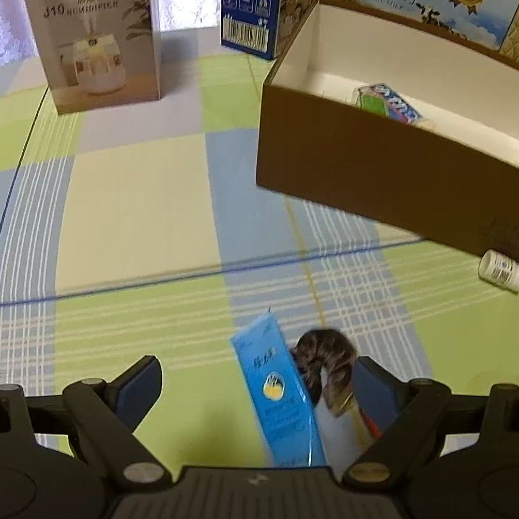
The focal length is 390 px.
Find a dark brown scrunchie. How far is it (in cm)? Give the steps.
Location: (327, 360)
Endpoints: (313, 328), (347, 406)
Size in the image = sqrt((347 - 313)^2 + (406 - 328)^2) = 85 px
Real size: about 5.9 cm
Depth = focal length * real size / size in the image = 390 * 5.9 / 85 = 27.1 cm
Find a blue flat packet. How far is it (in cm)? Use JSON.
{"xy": [278, 396], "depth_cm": 25.0}
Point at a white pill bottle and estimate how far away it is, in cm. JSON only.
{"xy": [502, 270], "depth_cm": 31.1}
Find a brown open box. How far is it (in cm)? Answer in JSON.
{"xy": [397, 168], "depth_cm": 29.1}
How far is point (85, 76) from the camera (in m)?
0.373
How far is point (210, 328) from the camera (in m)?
0.294
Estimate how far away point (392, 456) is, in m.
0.065
